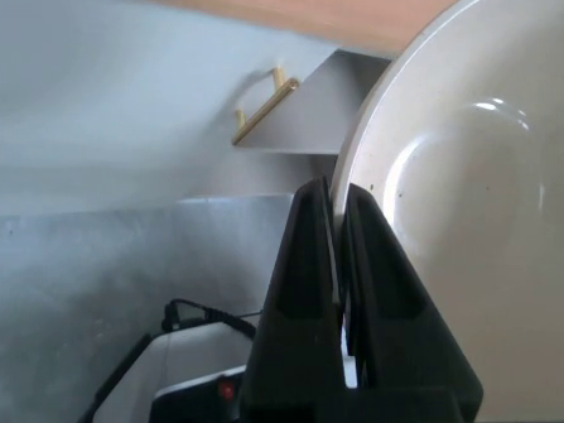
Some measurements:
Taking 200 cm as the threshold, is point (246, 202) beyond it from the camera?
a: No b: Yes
a
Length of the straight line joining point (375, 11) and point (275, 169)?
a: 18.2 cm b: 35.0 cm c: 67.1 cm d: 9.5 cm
c
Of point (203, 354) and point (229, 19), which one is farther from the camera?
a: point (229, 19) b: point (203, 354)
b
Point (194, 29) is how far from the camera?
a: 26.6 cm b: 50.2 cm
a
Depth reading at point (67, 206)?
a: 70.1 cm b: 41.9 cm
a
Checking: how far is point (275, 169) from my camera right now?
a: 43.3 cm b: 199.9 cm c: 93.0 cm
c
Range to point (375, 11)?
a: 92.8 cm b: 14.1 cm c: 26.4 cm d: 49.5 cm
c
